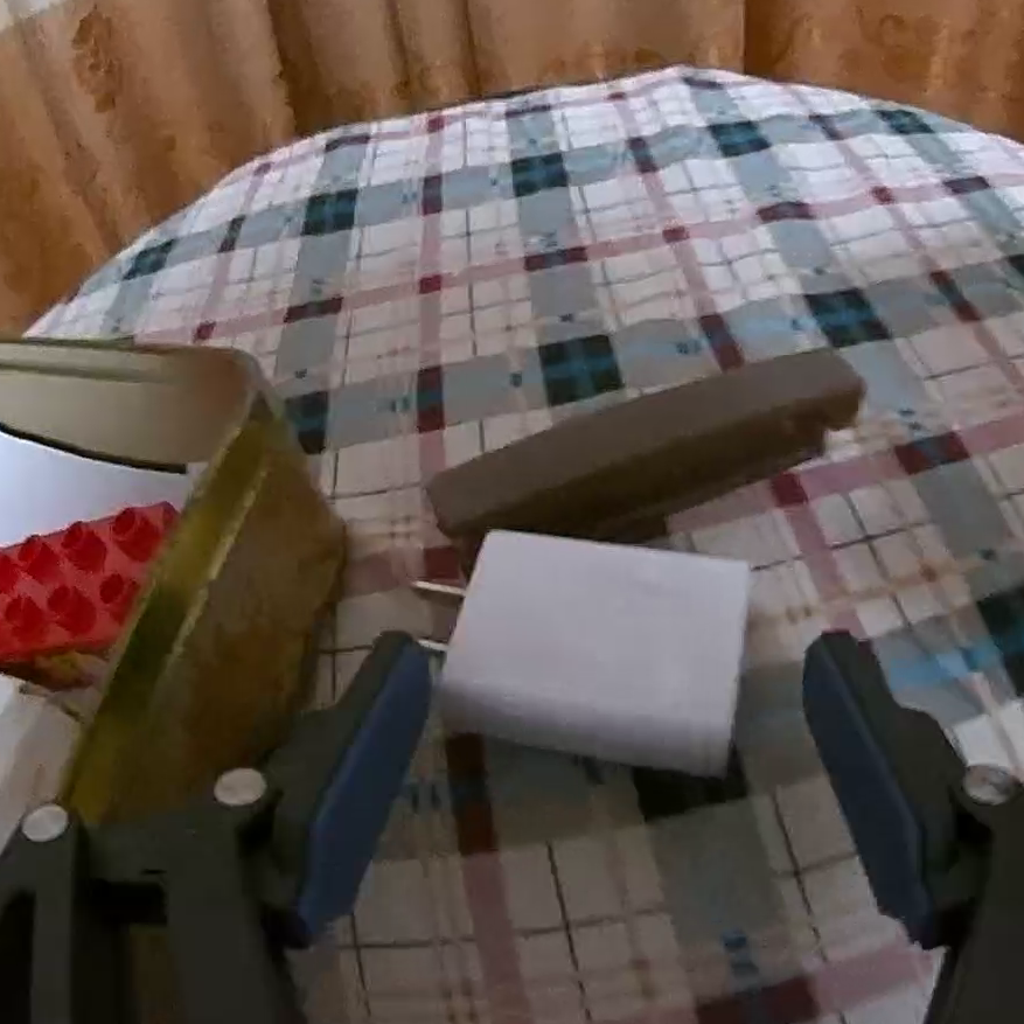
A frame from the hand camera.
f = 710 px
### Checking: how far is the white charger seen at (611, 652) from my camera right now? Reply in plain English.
The white charger seen at (611, 652) lies at roughly 12.1 centimeters from the camera.

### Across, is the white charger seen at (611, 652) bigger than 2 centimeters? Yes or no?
yes

